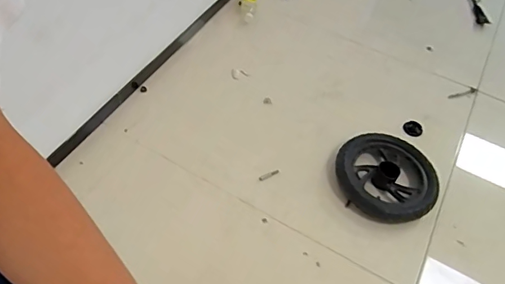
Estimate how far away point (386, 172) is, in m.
1.167
